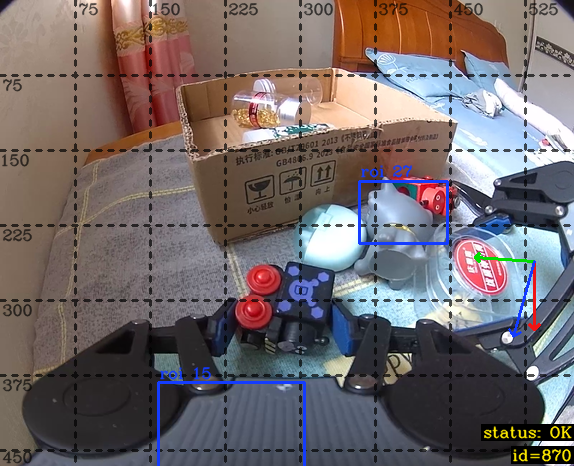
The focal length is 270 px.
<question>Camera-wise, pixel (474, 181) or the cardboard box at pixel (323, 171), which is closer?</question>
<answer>The cardboard box at pixel (323, 171)</answer>
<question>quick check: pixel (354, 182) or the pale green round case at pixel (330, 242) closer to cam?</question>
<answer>The pale green round case at pixel (330, 242)</answer>
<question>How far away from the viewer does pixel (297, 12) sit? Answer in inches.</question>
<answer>37.8 inches</answer>
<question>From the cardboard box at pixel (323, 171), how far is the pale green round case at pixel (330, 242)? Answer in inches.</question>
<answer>2.0 inches</answer>
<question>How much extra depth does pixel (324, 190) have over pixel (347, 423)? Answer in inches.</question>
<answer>6.2 inches</answer>
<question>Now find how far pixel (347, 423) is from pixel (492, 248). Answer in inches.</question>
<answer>6.8 inches</answer>
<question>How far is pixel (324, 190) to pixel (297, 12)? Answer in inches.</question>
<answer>52.3 inches</answer>
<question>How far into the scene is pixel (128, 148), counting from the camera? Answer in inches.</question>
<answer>12.9 inches</answer>
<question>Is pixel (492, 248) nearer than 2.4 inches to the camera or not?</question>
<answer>No</answer>
